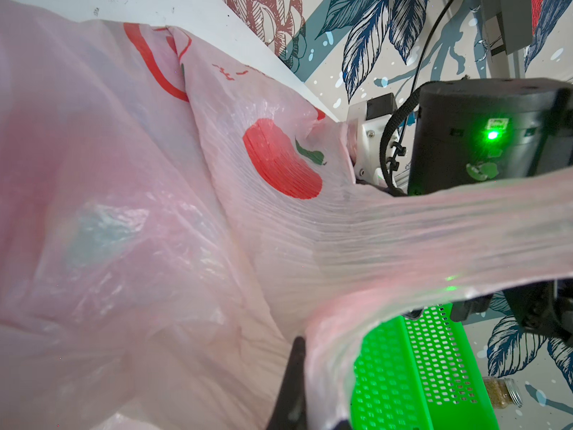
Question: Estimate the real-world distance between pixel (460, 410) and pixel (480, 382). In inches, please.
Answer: About 2.0 inches.

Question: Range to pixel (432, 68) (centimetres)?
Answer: 59.7 centimetres from the camera.

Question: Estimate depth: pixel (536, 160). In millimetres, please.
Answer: It's 98 millimetres away.

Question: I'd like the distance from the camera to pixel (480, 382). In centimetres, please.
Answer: That's 35.7 centimetres.

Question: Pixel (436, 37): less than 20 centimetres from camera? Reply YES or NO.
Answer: NO

